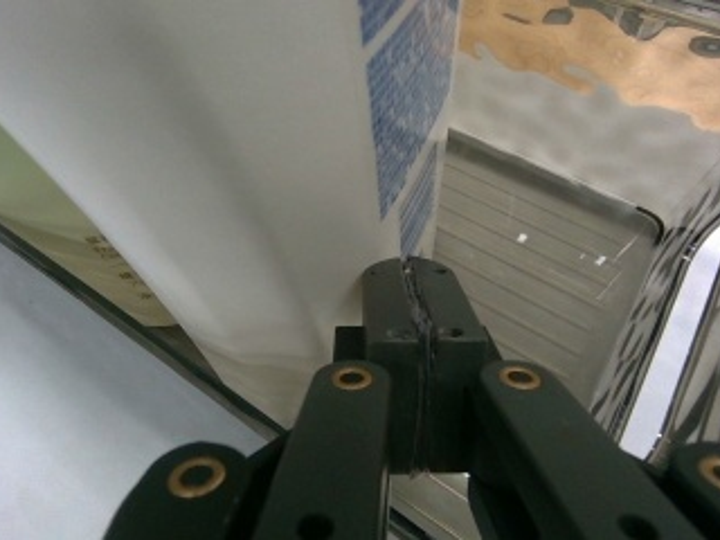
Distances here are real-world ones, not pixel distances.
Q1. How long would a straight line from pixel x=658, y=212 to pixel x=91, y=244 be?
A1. 19.4 cm

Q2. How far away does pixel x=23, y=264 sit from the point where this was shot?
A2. 19.6 cm

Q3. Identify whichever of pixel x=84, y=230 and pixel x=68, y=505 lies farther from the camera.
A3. pixel x=68, y=505

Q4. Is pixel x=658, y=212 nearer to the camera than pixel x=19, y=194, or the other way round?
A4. pixel x=19, y=194

